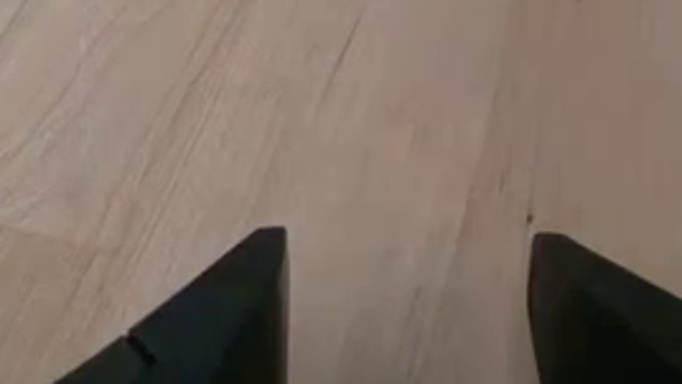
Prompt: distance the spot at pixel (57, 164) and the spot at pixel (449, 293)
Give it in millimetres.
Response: ~68 mm

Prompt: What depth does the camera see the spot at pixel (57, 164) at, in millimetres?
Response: ~138 mm

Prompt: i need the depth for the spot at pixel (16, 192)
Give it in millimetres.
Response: ~136 mm

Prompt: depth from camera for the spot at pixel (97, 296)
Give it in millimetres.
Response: ~125 mm

